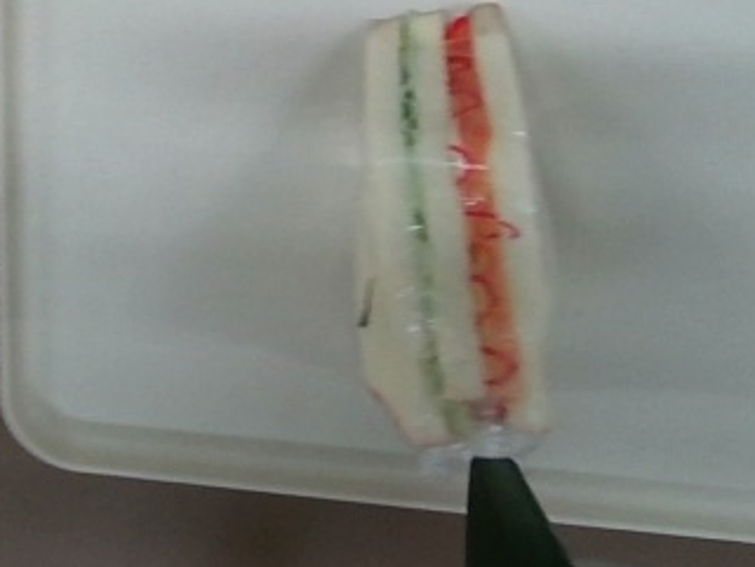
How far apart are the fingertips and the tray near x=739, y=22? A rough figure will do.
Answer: approximately 0.26 m
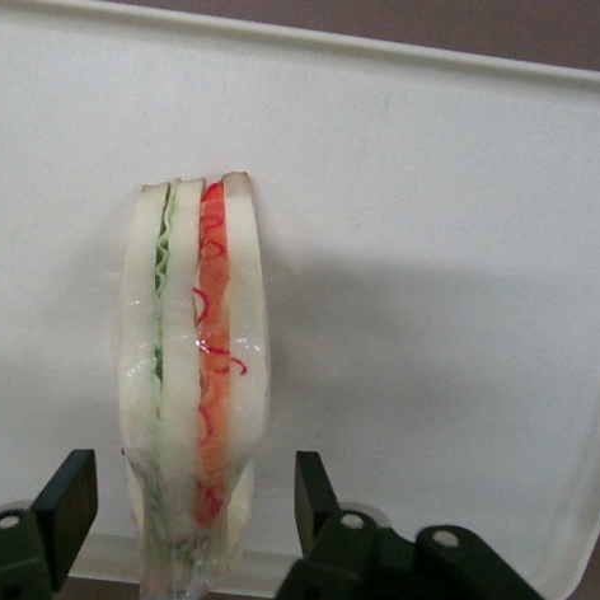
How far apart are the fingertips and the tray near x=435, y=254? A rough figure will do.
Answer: approximately 0.14 m
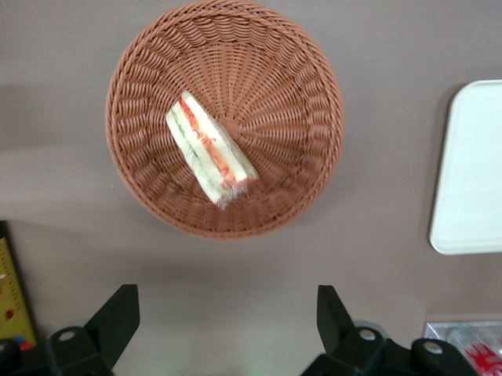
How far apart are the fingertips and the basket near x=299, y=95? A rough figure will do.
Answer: approximately 0.31 m
